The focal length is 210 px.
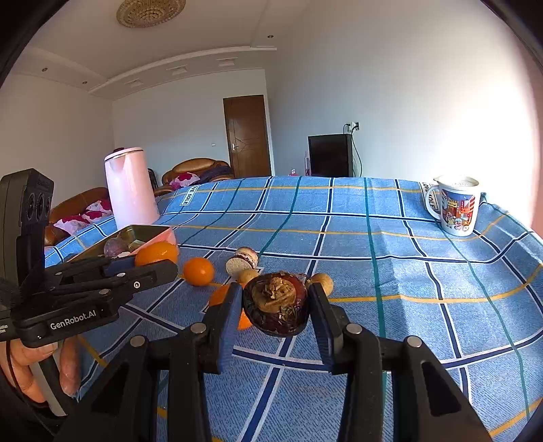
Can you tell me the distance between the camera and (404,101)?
930 mm

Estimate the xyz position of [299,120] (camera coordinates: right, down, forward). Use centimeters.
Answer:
(36.1, -159.5, 261.9)

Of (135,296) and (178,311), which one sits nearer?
(178,311)

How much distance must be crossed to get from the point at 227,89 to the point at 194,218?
442.0cm

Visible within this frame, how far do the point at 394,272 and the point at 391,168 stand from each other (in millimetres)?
1366

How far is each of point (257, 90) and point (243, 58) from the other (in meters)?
0.911

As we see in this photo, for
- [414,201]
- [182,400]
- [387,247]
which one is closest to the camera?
[182,400]

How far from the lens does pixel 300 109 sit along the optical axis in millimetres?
2515

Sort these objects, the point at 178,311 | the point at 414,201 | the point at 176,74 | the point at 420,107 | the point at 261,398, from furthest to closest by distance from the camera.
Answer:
the point at 176,74
the point at 420,107
the point at 414,201
the point at 178,311
the point at 261,398

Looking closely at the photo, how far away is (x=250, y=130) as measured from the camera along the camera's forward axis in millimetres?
4102

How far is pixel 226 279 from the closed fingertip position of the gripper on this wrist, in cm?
13.3

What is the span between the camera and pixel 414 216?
0.350m

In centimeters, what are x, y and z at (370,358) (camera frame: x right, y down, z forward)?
(3.4, 4.3, 5.8)

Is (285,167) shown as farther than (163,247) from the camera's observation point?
Yes

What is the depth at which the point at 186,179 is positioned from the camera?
3.334 metres

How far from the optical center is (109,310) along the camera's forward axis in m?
0.083

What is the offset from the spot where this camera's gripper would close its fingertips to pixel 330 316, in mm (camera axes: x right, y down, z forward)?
(24, 0, -44)

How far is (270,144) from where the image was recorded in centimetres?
433.2

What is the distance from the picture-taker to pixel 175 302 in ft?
0.682

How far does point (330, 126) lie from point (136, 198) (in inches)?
79.75

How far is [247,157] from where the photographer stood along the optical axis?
431.6 centimetres

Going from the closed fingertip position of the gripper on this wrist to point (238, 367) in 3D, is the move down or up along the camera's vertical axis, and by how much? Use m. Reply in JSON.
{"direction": "down", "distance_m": 0.065}

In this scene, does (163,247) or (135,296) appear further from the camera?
(135,296)

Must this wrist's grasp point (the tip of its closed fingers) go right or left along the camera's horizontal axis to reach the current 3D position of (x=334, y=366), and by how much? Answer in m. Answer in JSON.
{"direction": "right", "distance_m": 0.021}

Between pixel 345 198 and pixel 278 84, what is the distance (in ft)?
12.192

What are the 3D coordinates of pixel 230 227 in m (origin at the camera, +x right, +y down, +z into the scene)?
(-0.085, -0.012, 0.399)

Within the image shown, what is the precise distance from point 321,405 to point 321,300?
7.9cm
